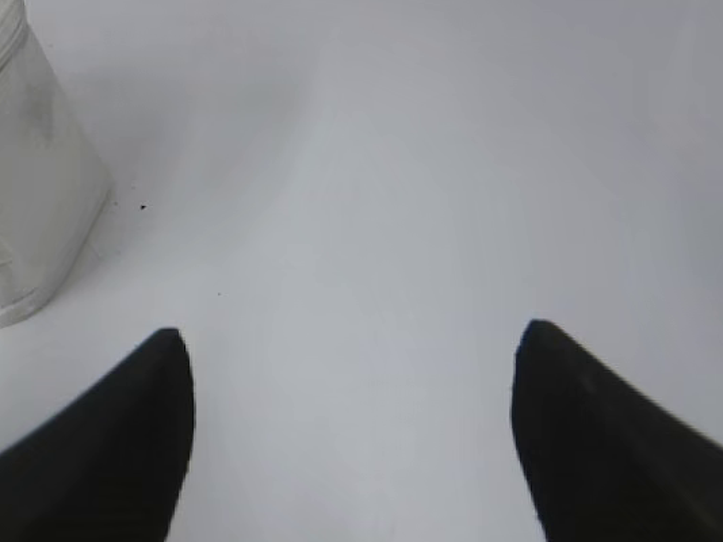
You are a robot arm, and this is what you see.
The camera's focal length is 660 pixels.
Checking: how far is the point at (385, 443) from my camera right now, in centimeters? 35.7cm
Which one is more in the foreground, the point at (702, 91) or the point at (470, 430)? the point at (470, 430)
How far is the point at (584, 420) from me, looking through this camera, in centimeters? 9.1cm
Judging by depth only, is the point at (481, 95) nearer to the viewer than the point at (446, 256)? (yes/no) no
The point at (446, 256) to the point at (385, 443), how far, in centimeters? 12.4cm
Please estimate how far the point at (442, 504) lies from the point at (481, 95). I need it in centimeters. 29.7cm
